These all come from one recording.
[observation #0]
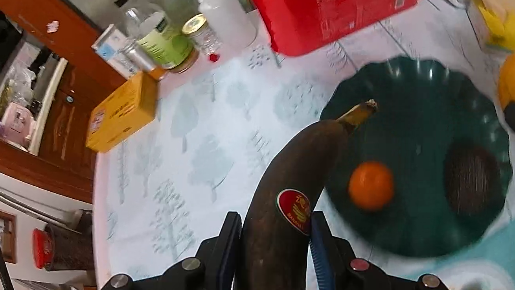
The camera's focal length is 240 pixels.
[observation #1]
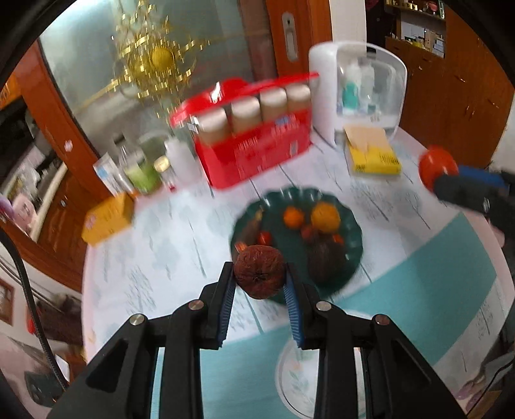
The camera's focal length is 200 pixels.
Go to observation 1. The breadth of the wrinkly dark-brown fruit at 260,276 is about 3.0 centimeters.
